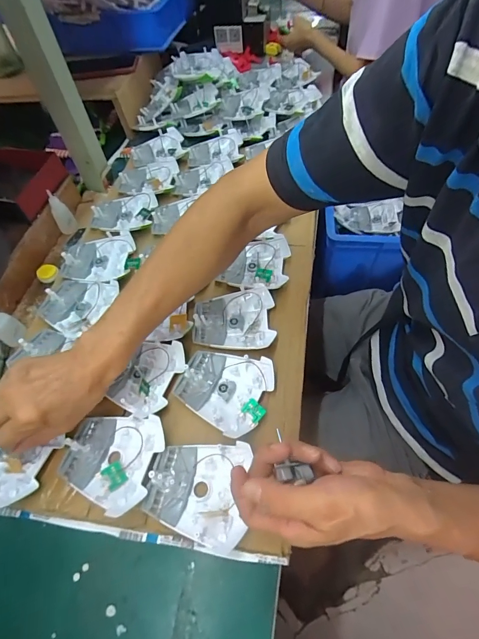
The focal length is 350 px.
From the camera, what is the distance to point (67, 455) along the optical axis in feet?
1.315

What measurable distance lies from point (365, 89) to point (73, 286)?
0.460 m

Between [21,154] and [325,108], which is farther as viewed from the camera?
[21,154]

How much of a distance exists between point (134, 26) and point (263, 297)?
2.579 feet

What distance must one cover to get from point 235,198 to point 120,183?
0.404 metres

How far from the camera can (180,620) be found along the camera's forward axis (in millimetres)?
329

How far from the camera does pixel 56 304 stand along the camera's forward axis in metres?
0.517

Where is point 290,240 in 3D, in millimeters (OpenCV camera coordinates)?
(81, -125, 560)

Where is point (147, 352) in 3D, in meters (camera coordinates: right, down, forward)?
(-0.122, 0.043, 0.464)

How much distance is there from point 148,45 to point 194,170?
0.497 m

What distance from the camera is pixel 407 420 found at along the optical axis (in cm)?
48.9

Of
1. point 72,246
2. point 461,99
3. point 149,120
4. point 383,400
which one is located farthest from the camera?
point 149,120

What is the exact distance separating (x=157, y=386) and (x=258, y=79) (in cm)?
83.6

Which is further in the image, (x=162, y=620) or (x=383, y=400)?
(x=383, y=400)

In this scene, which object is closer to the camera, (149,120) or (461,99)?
(461,99)

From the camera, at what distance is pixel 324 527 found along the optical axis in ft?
0.863

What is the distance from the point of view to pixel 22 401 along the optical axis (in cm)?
33.4

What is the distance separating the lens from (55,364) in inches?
14.48

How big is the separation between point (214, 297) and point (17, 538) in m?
0.362

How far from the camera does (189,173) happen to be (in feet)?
2.227

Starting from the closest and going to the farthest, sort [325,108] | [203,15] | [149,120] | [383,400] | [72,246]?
1. [325,108]
2. [383,400]
3. [72,246]
4. [149,120]
5. [203,15]

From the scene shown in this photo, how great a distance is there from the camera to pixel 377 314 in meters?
0.600

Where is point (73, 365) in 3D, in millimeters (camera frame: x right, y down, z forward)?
(-173, 48, 366)
